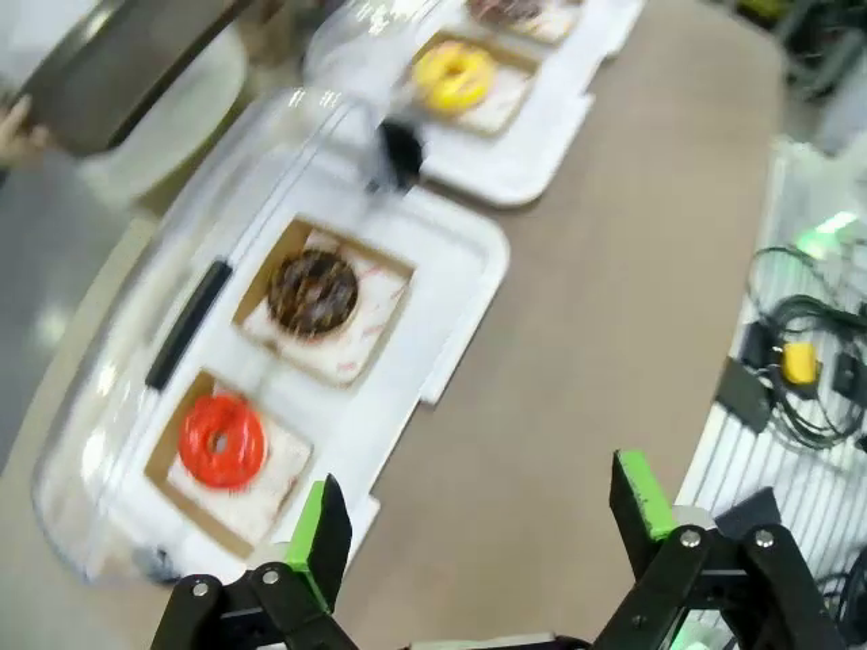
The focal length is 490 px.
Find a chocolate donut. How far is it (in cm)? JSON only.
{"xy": [312, 293], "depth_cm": 46.3}
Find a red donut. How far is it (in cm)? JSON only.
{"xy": [221, 440], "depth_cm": 41.2}
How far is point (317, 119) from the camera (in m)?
0.538
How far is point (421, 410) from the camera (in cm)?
45.8
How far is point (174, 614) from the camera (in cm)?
8.0
